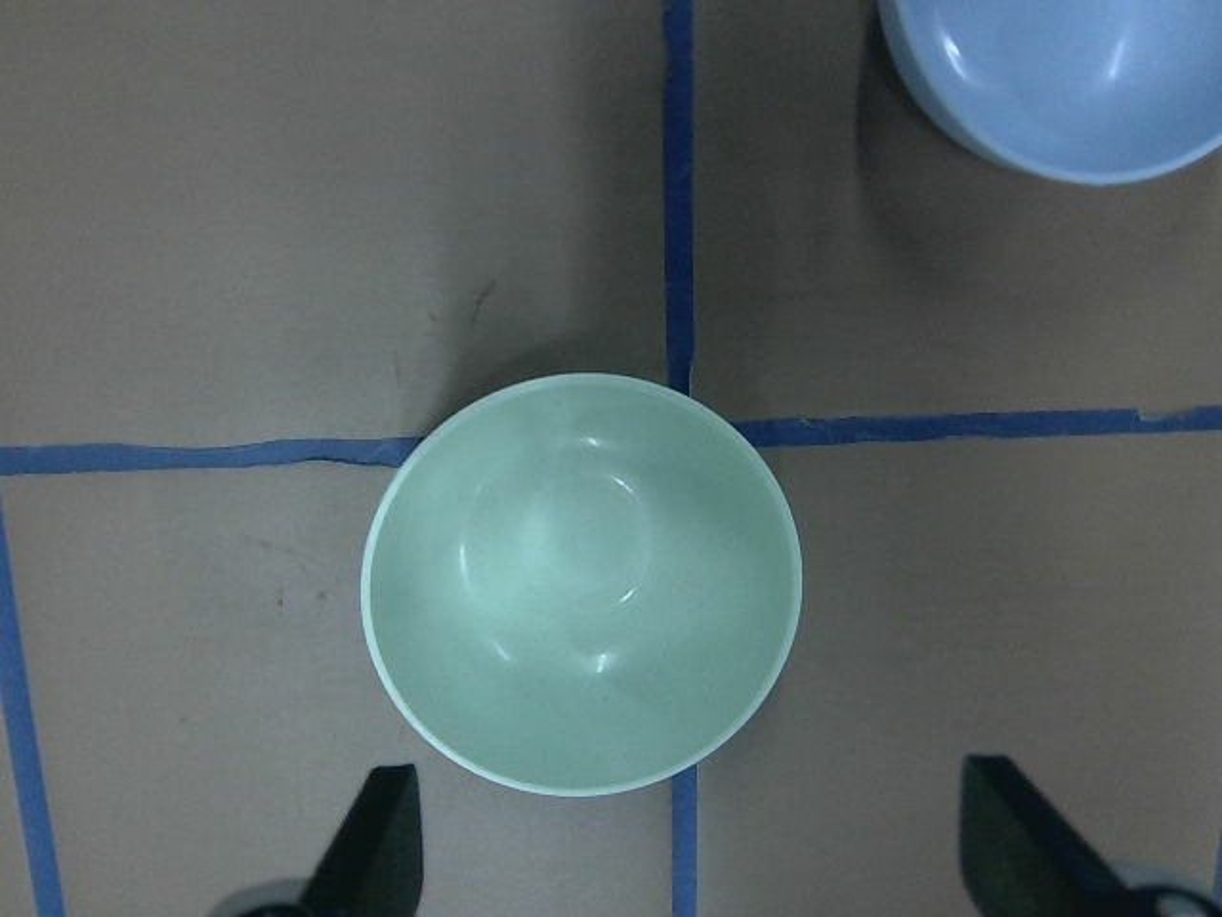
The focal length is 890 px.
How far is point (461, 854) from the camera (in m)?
0.347
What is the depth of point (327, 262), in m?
0.299
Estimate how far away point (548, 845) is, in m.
0.350
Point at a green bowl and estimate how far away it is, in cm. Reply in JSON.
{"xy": [583, 568], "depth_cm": 32.1}
